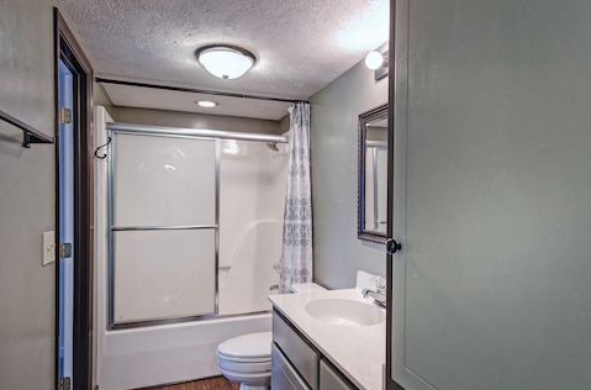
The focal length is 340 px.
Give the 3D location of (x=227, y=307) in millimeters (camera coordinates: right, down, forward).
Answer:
(-614, 1026, 3074)

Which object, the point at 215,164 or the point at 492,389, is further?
the point at 215,164

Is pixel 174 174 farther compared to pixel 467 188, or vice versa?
pixel 174 174

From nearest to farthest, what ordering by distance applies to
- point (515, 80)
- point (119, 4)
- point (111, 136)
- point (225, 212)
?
point (515, 80)
point (119, 4)
point (111, 136)
point (225, 212)

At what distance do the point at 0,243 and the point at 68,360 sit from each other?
1424mm

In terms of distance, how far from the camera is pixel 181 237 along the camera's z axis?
2959mm

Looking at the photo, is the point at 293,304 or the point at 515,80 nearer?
the point at 515,80

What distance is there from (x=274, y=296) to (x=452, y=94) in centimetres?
151

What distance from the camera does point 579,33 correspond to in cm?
50

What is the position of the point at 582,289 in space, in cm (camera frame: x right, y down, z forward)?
(42, 14, 49)

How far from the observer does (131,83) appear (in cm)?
246

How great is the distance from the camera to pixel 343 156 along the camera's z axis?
2.24 m

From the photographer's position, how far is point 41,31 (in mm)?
1425

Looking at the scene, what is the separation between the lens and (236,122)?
3505 mm

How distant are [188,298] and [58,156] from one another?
5.56 ft

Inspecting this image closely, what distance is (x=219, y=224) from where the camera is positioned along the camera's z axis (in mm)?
3089

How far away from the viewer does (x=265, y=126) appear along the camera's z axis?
363 cm

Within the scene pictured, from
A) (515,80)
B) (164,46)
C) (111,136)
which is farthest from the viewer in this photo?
(111,136)

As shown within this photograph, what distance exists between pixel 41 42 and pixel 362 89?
157 cm

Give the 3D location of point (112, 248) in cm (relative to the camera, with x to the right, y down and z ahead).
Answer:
(-145, 43, 272)

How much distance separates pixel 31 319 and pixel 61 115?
0.98 meters

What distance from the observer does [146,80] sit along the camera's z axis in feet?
8.15

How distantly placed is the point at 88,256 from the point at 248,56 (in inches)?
62.2
